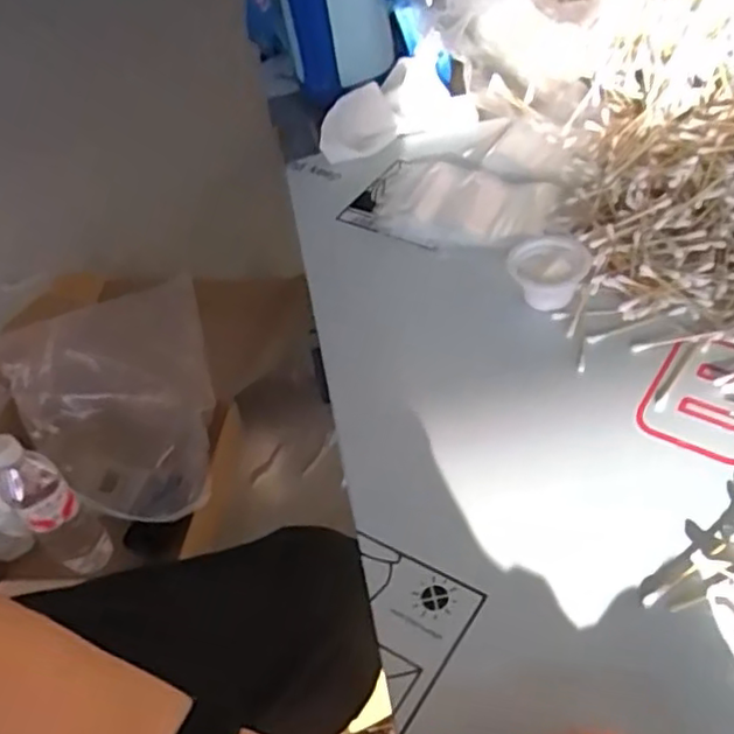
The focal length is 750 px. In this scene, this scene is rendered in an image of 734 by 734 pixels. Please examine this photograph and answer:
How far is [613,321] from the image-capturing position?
1.605ft

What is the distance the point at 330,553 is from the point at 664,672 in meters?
0.24

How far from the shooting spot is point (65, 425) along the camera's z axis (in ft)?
3.46

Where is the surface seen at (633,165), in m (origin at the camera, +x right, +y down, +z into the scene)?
(0.199, -0.149, 0.559)

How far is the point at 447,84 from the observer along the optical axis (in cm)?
69.4

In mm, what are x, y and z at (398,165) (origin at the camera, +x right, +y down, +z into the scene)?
(28, -165, 644)

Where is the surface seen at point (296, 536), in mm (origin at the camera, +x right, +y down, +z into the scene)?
(-47, 118, 521)

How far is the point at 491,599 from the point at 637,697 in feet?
0.28

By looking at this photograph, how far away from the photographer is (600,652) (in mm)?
351

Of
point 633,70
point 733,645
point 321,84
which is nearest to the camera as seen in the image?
point 733,645

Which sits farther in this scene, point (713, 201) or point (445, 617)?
point (713, 201)

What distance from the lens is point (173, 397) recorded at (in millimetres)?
1037

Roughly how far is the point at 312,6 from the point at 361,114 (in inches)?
4.35

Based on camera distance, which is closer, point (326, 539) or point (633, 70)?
point (326, 539)

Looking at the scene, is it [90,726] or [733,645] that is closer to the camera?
[90,726]

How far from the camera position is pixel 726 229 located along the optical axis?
1.623 feet

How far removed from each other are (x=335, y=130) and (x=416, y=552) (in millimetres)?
390

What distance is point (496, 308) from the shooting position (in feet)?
1.68

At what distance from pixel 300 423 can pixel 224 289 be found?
0.33 m

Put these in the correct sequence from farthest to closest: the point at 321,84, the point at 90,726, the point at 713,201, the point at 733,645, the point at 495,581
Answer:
1. the point at 321,84
2. the point at 713,201
3. the point at 495,581
4. the point at 733,645
5. the point at 90,726

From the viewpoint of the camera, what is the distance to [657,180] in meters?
0.53

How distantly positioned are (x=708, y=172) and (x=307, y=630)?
1.351ft

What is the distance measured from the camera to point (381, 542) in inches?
16.07
